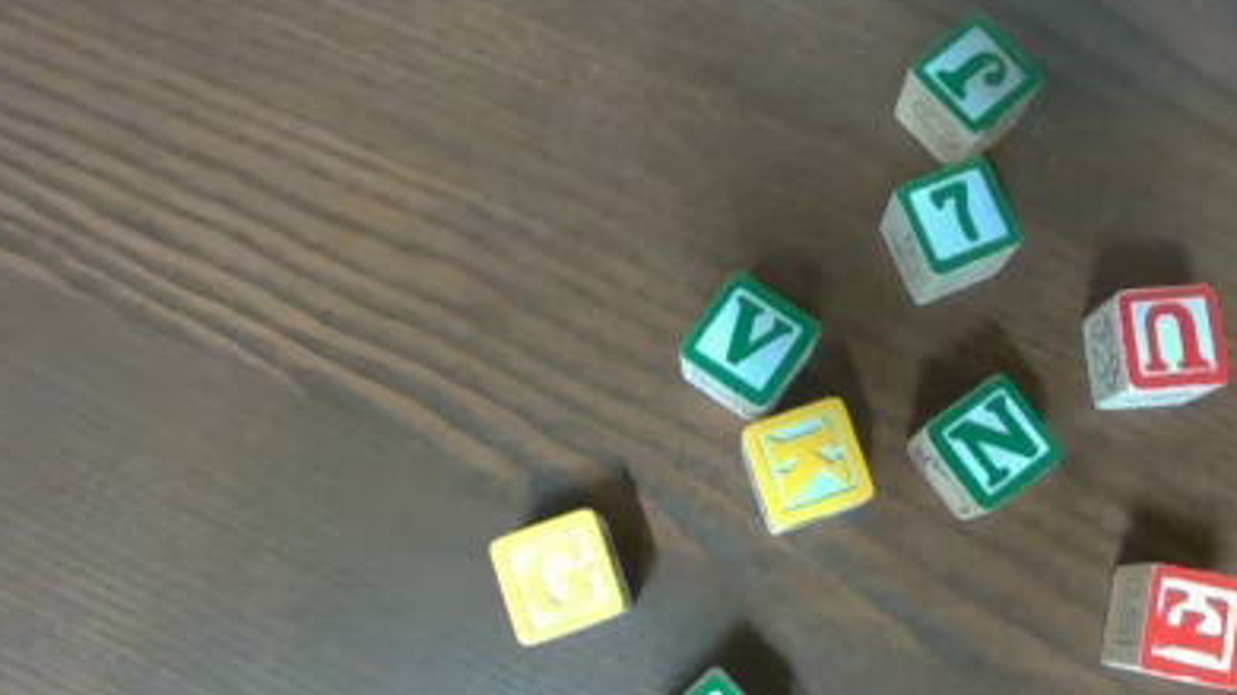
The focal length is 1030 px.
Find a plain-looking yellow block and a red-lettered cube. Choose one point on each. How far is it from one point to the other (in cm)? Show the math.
Plain-looking yellow block: at (550, 560), depth ≈ 28.2 cm
Red-lettered cube: at (1178, 626), depth ≈ 28.3 cm
Difference in the image plane ≈ 17.4 cm
Depth difference = 28.3 - 28.2 = 0.1 cm
Straight-line distance = √(difference in the image plane² + depth difference²) = √(17.4² + 0.1²) = 17.4 cm
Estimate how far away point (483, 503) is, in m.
0.314
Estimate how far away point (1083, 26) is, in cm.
34.7
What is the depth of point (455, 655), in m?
0.306
